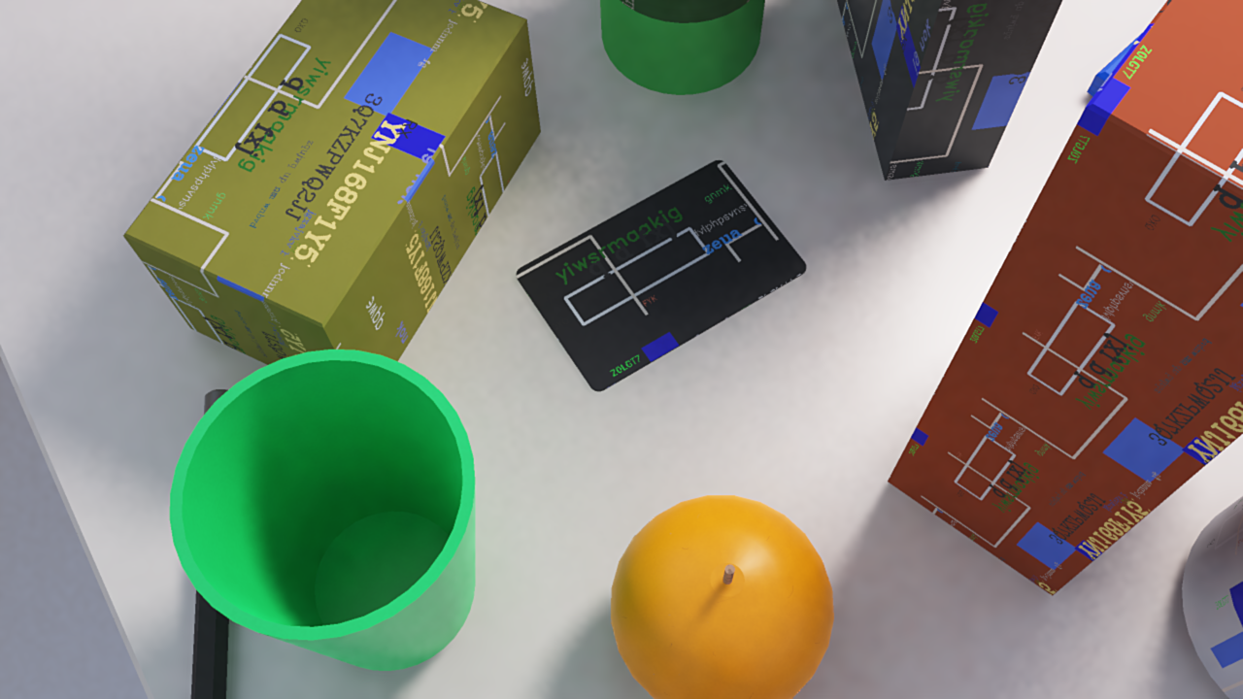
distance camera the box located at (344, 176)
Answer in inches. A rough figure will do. 15
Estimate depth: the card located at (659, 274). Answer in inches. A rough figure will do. 17
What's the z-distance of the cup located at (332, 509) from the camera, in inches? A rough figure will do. 15
